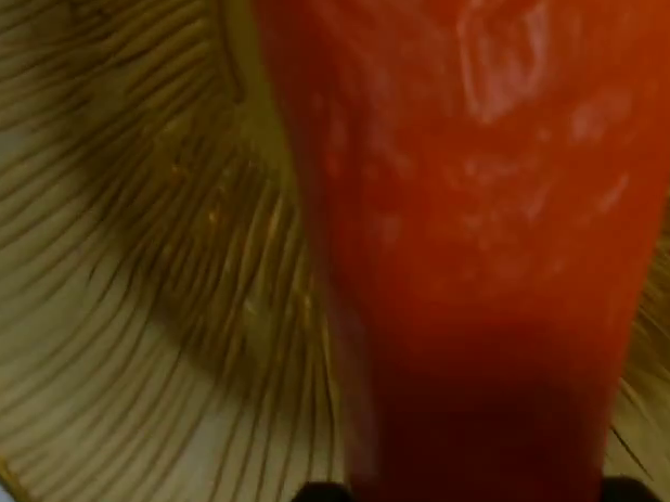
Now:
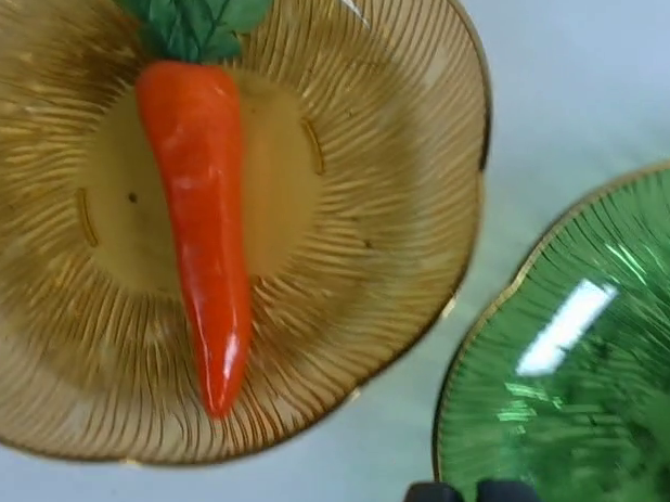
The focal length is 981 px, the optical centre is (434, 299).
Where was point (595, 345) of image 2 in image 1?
out of view
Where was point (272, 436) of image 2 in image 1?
hidden
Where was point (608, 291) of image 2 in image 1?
out of view
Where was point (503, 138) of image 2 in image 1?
out of view
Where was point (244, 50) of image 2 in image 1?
out of view
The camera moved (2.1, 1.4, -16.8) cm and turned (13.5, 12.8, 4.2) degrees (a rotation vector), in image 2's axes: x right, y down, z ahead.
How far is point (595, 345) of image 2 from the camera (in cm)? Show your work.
Match in image 1: out of view, so can't triangulate
Depth by eye ≈ 34.6 cm
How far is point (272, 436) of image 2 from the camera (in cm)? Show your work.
Match in image 1: hidden, so can't triangulate
Depth by eye ≈ 36.1 cm
